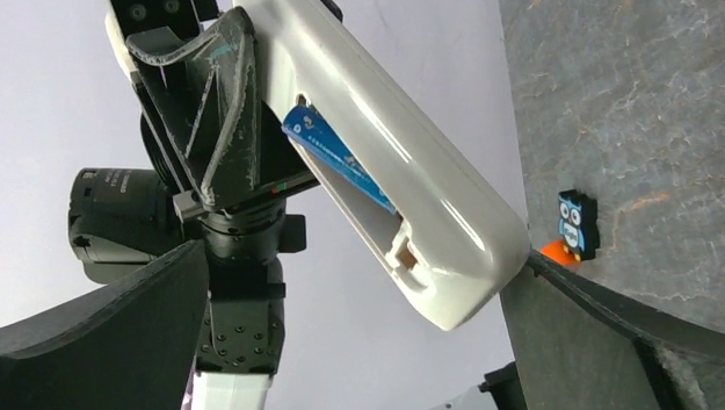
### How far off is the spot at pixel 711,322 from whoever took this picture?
15.3 inches

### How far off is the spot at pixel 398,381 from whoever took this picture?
31.8 inches

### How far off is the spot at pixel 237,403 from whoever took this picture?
14.3 inches

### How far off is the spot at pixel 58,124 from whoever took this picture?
27.2 inches

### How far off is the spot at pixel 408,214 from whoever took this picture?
5.1 inches

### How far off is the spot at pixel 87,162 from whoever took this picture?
27.6 inches

